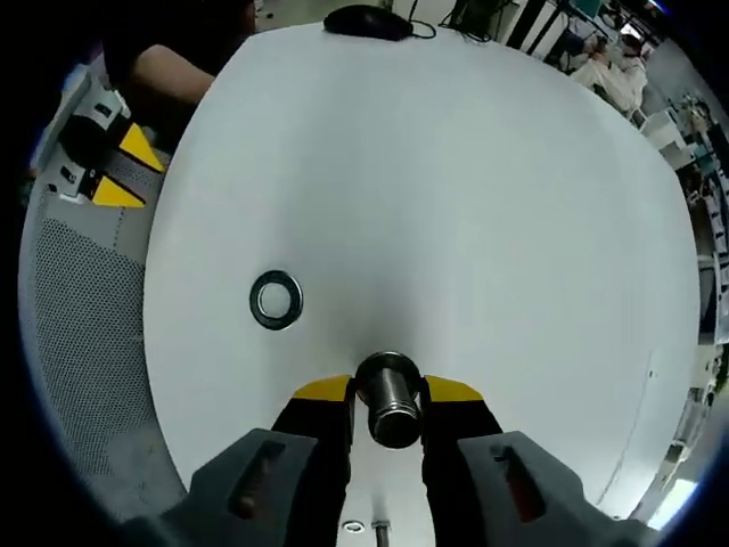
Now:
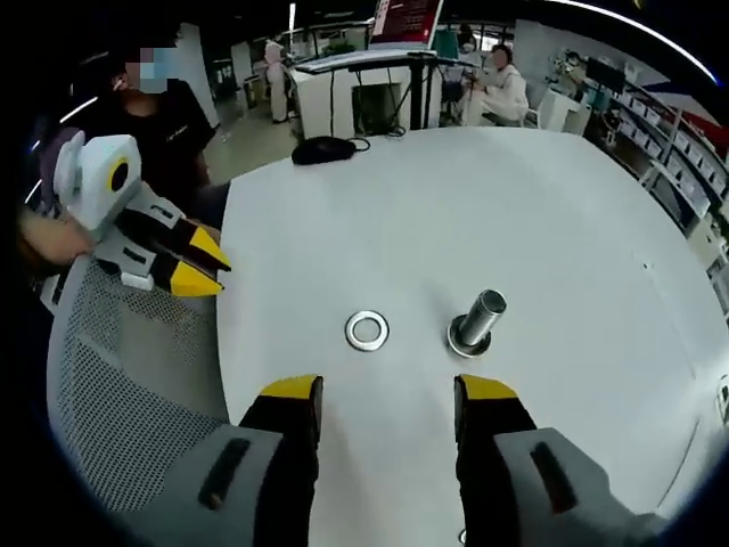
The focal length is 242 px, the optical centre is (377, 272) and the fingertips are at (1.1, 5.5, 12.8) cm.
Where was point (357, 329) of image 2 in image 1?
[266, 294]
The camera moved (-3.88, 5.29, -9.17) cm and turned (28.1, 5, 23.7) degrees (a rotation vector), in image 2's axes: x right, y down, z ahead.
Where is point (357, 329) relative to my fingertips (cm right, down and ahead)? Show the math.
Same point in image 1: (266, 294)
Lens distortion: small
Without the rotation = (266, 294) rotated by (-28.1, -5, -23.7) degrees = (260, 500)
Disparity in y = 500 - 329 = 171 px
Pixels from centre = 500 - 272 = 228 px
Depth = (focal length × move down - pixels from centre × move ahead) / disparity = (242 × 5.29 - 228 × (-9.17)) / 171 = (1280.18 - (-2090.76)) / 171 = 3370.94 / 171 = 19.7 cm
Right of the camera = (x - centre x) × depth / focal length = (357 - 377) × 19.7 / 242 = -1.6 cm
Down from the camera = (y - centre y) × depth / focal length = (329 - 272) × 19.7 / 242 = 4.6 cm
From the fingertips = (right, down, depth) - fingertips = (-1.6, 4.6, 19.7) - (1.1, 5.5, 12.8) = (-2.7, -0.9, 6.9) cm
Between the fingers? no
